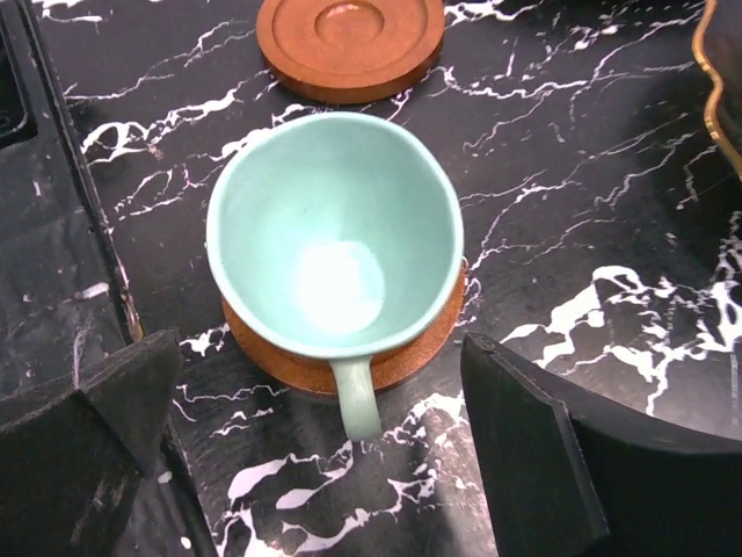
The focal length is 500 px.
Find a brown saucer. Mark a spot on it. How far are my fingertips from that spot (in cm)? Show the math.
Where the fingertips would meet: pixel (316, 343), depth ≈ 14.9 cm
Brown saucer: pixel (347, 49), depth ≈ 28.4 cm
Forward = object depth - fingertip depth = 28.4 - 14.9 = 13.5 cm
Right of the fingertips ≈ 1.0 cm
Down from the fingertips ≈ -15.1 cm
Distance = √(forward² + right² + down²) = √(13.5² + 1.0² + (-15.1)²) = 20.3 cm
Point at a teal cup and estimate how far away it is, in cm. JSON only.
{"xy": [333, 219], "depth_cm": 22.1}
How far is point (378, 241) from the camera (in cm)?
22.0
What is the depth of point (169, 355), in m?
0.144
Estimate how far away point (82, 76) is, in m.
0.299
